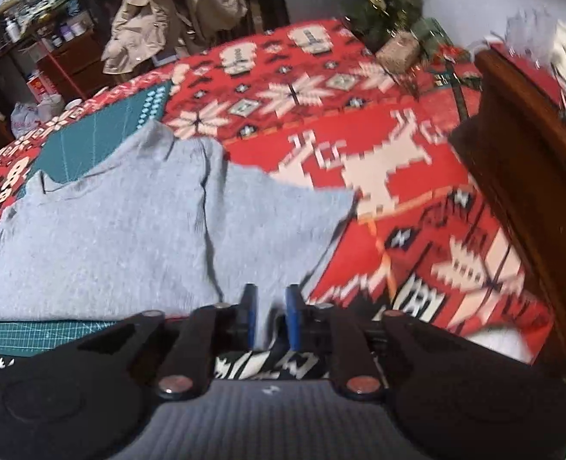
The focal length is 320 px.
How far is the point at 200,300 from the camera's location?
232 millimetres

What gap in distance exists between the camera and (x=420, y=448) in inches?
1.53

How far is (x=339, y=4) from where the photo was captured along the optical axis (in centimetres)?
133.9

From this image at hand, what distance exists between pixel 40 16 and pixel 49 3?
10.1 cm

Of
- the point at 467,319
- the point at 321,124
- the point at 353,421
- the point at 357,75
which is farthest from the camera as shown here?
the point at 357,75

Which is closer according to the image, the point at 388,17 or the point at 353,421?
the point at 353,421

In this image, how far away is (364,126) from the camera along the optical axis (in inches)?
12.30

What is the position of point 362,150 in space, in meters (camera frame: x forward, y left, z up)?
(0.294, -0.077, 0.075)

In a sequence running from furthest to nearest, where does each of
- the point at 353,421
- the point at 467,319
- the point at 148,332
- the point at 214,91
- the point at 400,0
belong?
the point at 400,0, the point at 214,91, the point at 467,319, the point at 148,332, the point at 353,421

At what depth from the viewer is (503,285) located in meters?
0.190

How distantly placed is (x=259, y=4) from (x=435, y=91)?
1.177m

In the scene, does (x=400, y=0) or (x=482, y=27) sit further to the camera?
(x=400, y=0)

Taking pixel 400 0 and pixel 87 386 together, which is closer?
pixel 87 386

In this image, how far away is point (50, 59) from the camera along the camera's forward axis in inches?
55.52

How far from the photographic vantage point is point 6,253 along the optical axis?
1.061 ft

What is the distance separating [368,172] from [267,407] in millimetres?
252

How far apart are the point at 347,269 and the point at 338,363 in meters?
0.166

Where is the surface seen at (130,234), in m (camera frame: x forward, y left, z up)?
(0.291, 0.150, -0.006)

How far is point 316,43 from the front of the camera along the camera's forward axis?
17.91 inches

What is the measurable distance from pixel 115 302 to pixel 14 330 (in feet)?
0.520

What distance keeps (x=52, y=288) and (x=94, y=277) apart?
0.209 feet

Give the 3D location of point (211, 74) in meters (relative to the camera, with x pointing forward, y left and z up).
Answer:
(0.465, 0.114, 0.251)

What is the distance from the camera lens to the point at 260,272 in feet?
0.789
